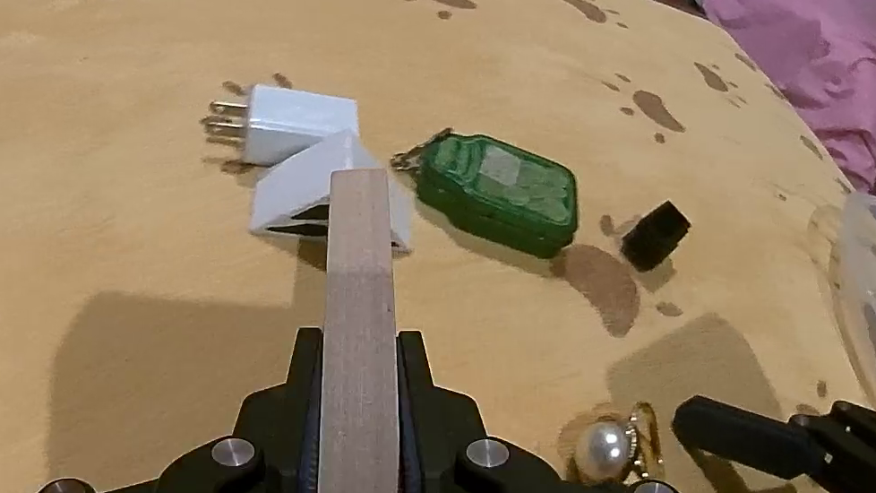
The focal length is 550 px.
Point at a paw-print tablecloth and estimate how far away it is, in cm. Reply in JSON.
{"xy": [86, 151], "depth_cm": 20.1}
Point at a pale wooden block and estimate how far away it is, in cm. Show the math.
Pixel: (359, 277)
Edges: (322, 354), (396, 354)
Size in the image = 396 - 322 = 74 px
Real size: about 1.5 cm
Depth = focal length * real size / size in the image = 550 * 1.5 / 74 = 11.1 cm
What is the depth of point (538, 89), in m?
0.305
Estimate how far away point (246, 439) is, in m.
0.082
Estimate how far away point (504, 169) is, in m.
0.215
